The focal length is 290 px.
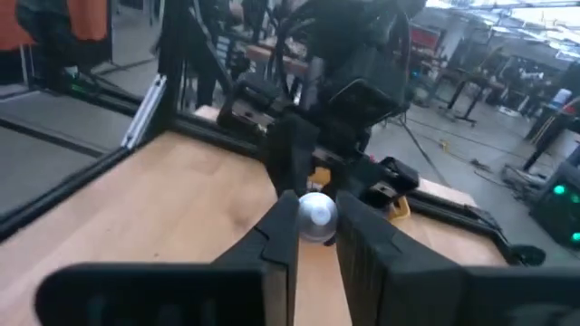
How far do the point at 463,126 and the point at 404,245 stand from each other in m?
5.779

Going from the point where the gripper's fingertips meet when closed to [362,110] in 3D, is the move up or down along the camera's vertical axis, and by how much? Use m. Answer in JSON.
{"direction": "up", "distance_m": 0.059}

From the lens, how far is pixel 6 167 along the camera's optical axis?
4.959ft

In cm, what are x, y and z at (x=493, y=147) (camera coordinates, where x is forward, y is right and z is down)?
(452.1, 317.4, -21.9)

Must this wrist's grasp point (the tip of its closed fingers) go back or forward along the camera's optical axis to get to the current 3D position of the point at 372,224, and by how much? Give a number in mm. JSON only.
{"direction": "back", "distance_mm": 31}

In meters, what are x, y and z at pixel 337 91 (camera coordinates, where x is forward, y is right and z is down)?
(0.231, 0.038, -0.055)

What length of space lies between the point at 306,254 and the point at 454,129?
17.198ft

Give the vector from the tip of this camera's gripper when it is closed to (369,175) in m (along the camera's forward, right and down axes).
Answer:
(0.133, 0.055, -0.007)

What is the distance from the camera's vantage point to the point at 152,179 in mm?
464

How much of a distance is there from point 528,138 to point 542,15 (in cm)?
176.5

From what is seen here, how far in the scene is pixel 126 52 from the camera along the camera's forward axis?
3.533m

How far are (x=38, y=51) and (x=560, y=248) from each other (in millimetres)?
3729

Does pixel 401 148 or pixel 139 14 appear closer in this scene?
pixel 401 148

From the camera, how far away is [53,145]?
1767 millimetres

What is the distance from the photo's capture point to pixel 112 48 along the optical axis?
3.521 meters

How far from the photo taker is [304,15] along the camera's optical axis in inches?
10.05

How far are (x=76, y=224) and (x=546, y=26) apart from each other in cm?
582.1

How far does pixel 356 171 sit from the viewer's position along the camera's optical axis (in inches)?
9.42

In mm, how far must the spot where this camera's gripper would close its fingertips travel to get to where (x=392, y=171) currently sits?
175

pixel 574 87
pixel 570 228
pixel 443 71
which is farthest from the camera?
pixel 443 71

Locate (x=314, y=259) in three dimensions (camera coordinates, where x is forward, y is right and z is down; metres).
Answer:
(0.415, 0.034, 0.139)

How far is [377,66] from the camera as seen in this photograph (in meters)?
0.225

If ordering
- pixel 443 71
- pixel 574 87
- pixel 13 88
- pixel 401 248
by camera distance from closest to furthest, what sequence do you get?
pixel 401 248 → pixel 13 88 → pixel 574 87 → pixel 443 71

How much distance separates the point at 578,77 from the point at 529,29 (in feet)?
3.867

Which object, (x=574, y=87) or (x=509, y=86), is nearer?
(x=574, y=87)

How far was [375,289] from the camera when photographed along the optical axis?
6.6 cm
